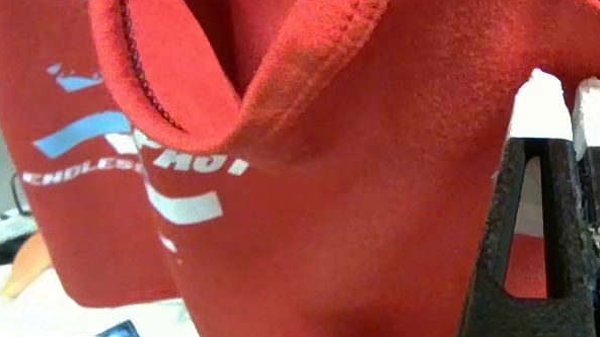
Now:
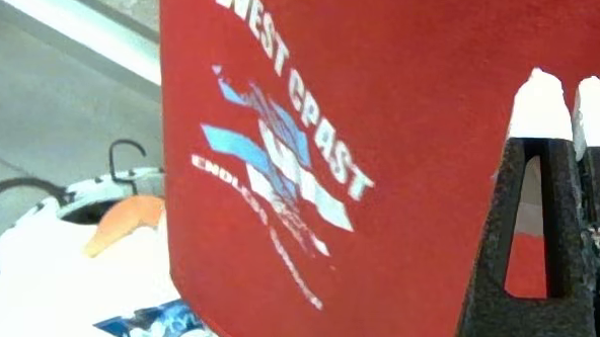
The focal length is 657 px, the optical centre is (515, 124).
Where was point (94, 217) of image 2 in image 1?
[8, 255]
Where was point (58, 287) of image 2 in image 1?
out of view
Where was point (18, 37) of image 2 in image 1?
out of view
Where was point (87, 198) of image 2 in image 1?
out of view
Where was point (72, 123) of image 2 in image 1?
out of view
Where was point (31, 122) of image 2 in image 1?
out of view
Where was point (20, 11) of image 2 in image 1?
out of view
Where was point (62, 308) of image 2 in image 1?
out of view
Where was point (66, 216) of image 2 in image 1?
out of view
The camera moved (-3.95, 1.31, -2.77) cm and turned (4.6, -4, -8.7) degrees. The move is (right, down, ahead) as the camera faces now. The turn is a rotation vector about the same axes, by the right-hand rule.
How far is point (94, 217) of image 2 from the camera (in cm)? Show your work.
Same point in image 1: (8, 255)
Lens distortion: too large to triangulate
Depth ≈ 89.7 cm
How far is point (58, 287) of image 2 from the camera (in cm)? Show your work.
Same point in image 1: out of view, so can't triangulate
Depth ≈ 81.5 cm
